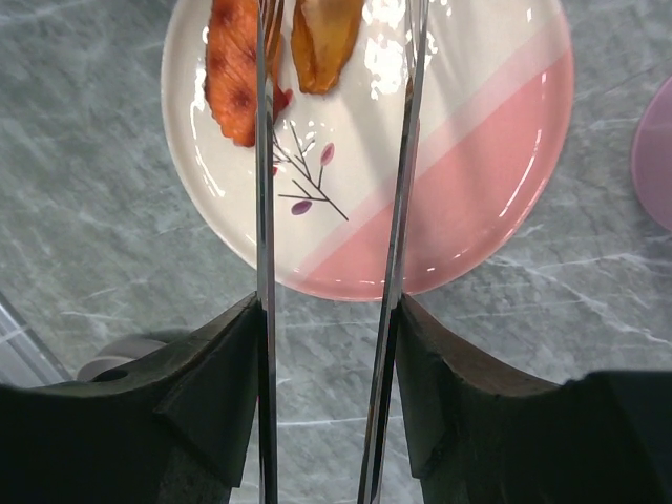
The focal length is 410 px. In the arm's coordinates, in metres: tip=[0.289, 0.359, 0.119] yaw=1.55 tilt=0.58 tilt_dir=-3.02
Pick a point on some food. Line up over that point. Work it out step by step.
Food: at (326, 30)
Where the gripper would land: (352, 233)
Error right in the picture ~ -0.011 m
Error up in the picture ~ 0.103 m
Picture right, in the arm's axes = (cos(yaw), sin(yaw)) = (cos(1.55), sin(1.55)) = (0.021, 1.000)
Picture up, in the arm's axes = (-sin(yaw), cos(yaw)) = (-1.000, 0.021)
Move = error right * picture right + error up * picture up = -0.011 * (0.021, 1.000) + 0.103 * (-1.000, 0.021) = (-0.103, -0.009) m
Goal = tip + move = (0.289, 0.359) + (-0.103, -0.009) = (0.186, 0.350) m
Length of the move = sqrt((-0.103)**2 + (-0.009)**2) = 0.103 m
Lined up to begin with (within 0.02 m)? 0.103 >= 0.02, so no
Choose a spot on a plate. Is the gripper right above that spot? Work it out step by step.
Plate: at (498, 95)
Where the gripper would land: (352, 233)
Error right in the picture ~ 0.074 m
Error up in the picture ~ 0.075 m
Picture right, in the arm's axes = (cos(yaw), sin(yaw)) = (cos(1.55), sin(1.55)) = (0.021, 1.000)
Picture up, in the arm's axes = (-sin(yaw), cos(yaw)) = (-1.000, 0.021)
Move = error right * picture right + error up * picture up = 0.074 * (0.021, 1.000) + 0.075 * (-1.000, 0.021) = (-0.073, 0.076) m
Goal = tip + move = (0.289, 0.359) + (-0.073, 0.076) = (0.216, 0.435) m
Length of the move = sqrt((-0.073)**2 + 0.076**2) = 0.105 m
Lined up (within 0.02 m)? 0.105 >= 0.02, so no
